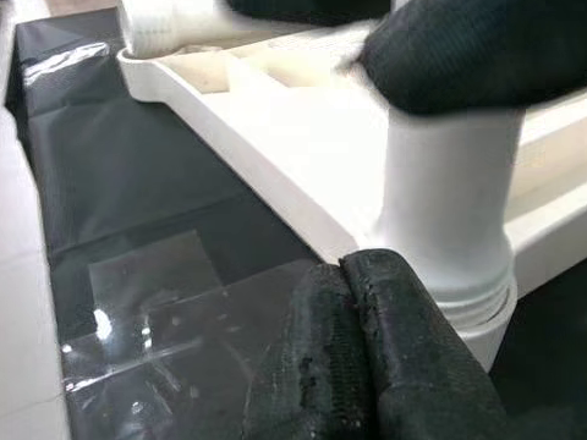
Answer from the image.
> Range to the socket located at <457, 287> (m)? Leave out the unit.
0.14
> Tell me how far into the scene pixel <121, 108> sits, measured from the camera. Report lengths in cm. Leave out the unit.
40
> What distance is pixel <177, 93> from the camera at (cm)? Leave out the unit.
35
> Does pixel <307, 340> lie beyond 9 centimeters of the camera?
no
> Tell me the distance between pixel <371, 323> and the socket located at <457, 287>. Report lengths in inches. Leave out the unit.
3
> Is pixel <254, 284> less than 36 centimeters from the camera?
yes
